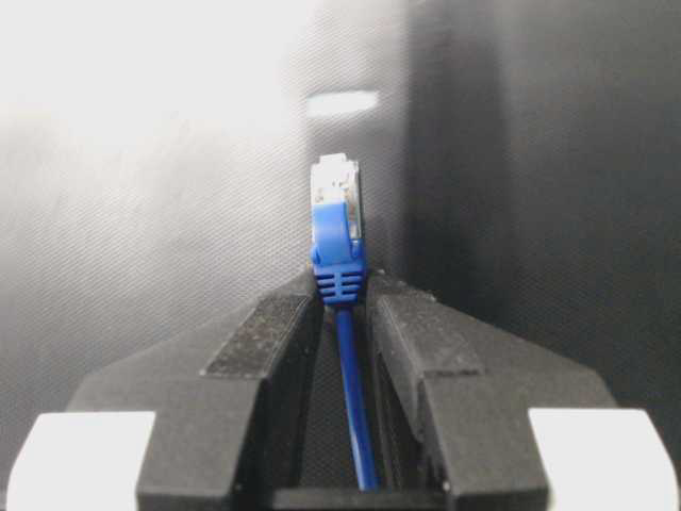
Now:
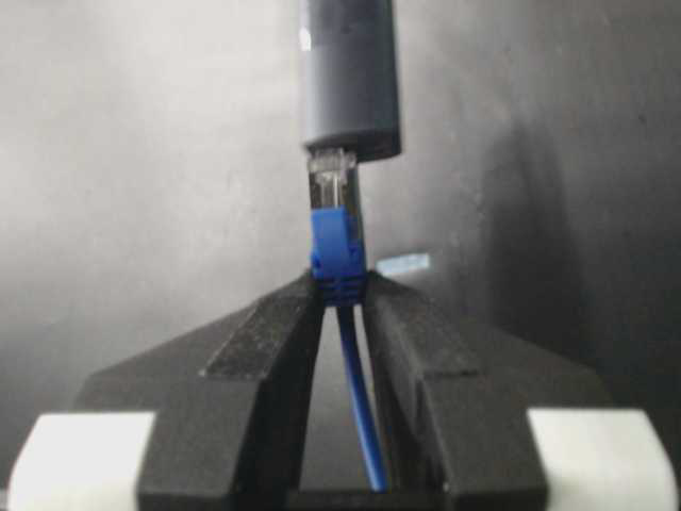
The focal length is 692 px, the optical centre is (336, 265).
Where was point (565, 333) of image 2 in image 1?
[549, 185]
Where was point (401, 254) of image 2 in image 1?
[357, 83]
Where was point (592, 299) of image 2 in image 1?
[584, 147]
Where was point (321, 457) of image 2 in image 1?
hidden
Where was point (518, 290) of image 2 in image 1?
[497, 132]
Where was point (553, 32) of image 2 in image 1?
out of view
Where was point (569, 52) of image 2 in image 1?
out of view
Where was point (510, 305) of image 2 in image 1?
[485, 149]
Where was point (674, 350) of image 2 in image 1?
[677, 211]
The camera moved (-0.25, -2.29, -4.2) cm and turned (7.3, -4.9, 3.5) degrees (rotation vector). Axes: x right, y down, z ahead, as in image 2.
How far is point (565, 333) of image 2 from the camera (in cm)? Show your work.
In image 1: (549, 185)
Lens distortion: small
Corrected for the turn = (549, 185) rotated by (-7.3, 4.9, -3.5) degrees = (611, 257)
Shift in y = 257 - 333 = -76 px
Pixels from centre = 257 - 265 = -8 px
Depth = (focal length * move down - pixels from centre * move ahead) / shift = (692 * (-2.29) - (-8) * (-4.2)) / (-76) = (-1584.68 - 33.6) / (-76) = -1618.28 / (-76) = 21.3 cm
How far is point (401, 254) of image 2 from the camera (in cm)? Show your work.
In image 1: (357, 83)
Lens distortion: small
Corrected for the turn = (357, 83) rotated by (-7.3, 4.9, -3.5) degrees = (407, 171)
Shift in y = 171 - 254 = -83 px
Pixels from centre = 171 - 265 = -94 px
Depth = (focal length * move down - pixels from centre * move ahead) / shift = (692 * (-2.29) - (-94) * (-4.2)) / (-83) = (-1584.68 - 394.8) / (-83) = -1979.48 / (-83) = 23.8 cm
